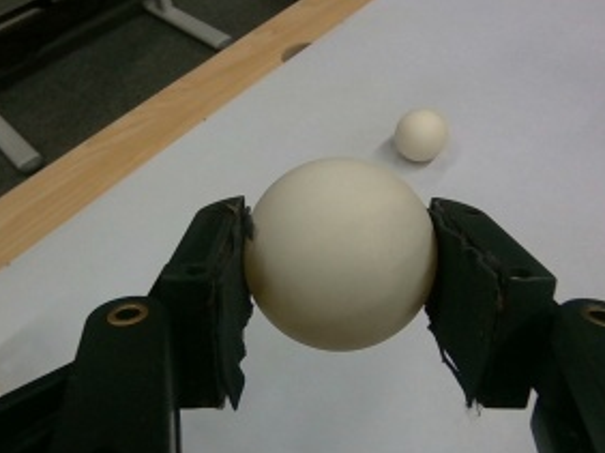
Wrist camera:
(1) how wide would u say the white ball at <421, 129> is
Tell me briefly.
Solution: Maybe 3.8 cm.
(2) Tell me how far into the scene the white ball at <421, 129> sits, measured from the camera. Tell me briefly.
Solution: Roughly 34.4 cm.
